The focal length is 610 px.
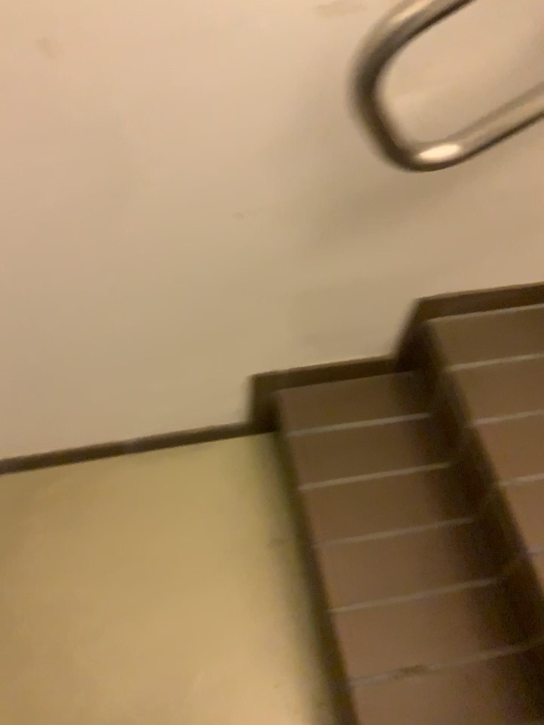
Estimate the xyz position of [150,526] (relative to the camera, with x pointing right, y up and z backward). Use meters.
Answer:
(-0.24, -0.35, -1.23)

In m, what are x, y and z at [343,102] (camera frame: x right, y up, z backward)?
(0.08, 0.29, -0.69)

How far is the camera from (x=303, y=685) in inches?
42.6

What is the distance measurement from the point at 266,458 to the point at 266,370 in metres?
0.26

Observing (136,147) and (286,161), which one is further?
(286,161)

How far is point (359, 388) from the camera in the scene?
1218 millimetres

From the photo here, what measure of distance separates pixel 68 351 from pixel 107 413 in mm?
221

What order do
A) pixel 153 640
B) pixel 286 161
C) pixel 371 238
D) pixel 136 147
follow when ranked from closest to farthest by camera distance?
pixel 136 147 → pixel 286 161 → pixel 371 238 → pixel 153 640

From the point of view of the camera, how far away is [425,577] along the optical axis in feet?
3.37

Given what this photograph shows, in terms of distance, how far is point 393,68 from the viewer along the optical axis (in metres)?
0.69

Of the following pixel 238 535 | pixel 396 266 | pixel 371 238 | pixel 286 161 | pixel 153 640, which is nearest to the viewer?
pixel 286 161

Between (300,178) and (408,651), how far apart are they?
2.43ft

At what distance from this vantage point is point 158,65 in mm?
619

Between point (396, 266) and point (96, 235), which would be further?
point (396, 266)

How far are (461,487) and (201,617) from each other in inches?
21.1

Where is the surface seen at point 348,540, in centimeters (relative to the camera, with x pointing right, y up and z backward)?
(13, -32, -105)

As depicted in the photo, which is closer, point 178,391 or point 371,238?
point 371,238

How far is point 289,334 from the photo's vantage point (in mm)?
1075

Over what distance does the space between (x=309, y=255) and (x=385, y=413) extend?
43 cm

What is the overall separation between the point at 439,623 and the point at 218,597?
411mm

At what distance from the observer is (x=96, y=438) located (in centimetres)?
123

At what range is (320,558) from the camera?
1045 millimetres

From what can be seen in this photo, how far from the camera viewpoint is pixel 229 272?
35.7 inches
